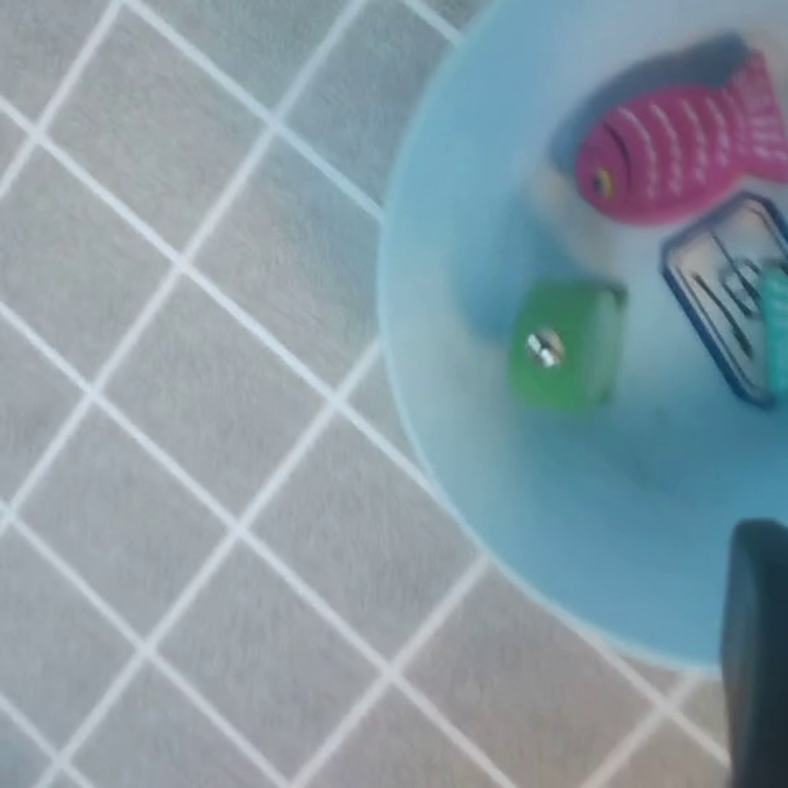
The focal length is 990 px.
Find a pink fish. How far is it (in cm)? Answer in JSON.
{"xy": [673, 148], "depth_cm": 19.4}
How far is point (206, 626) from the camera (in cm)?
24.2
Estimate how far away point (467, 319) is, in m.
0.19
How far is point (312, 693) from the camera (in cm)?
23.6
